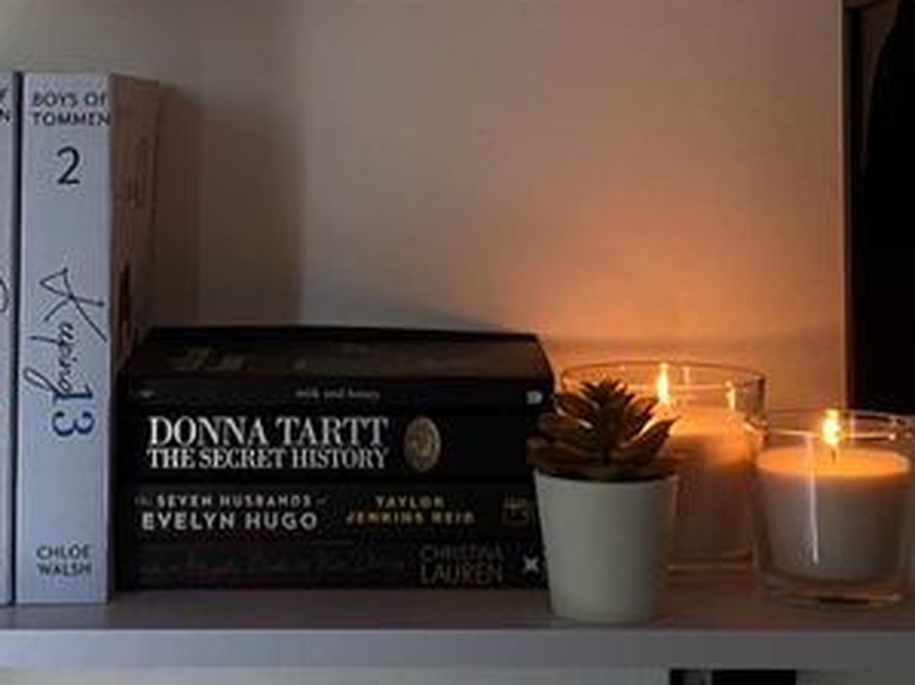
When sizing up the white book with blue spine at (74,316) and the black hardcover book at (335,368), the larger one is the white book with blue spine.
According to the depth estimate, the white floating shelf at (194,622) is 115.8 cm from the camera.
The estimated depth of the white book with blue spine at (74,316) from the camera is 118.2 cm.
